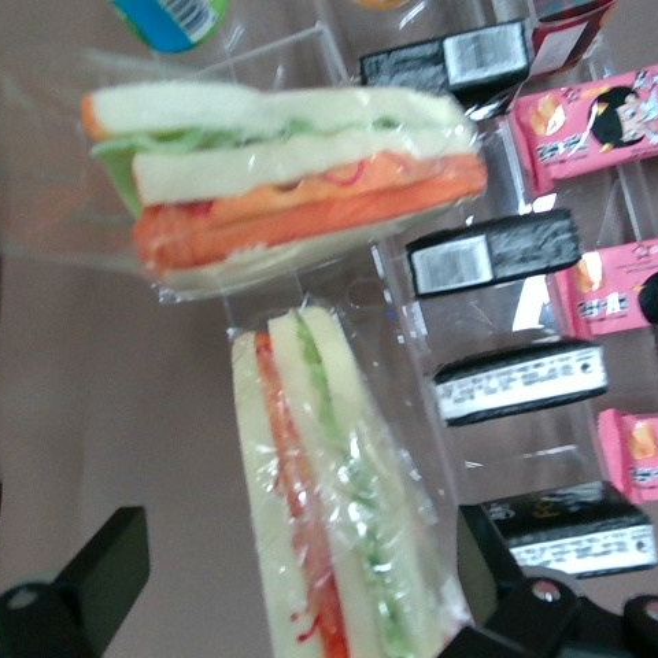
camera to the sandwich at column 359, row 586 distance pls
A rough figure will do. Don't use digits. -> six inches
In which lateral direction, left or right, does the sandwich at column 359, row 586 sit relative to the gripper? -> right
quick one: wrist camera frame, up or down for the fingers to point at the sandwich at column 359, row 586 -> down
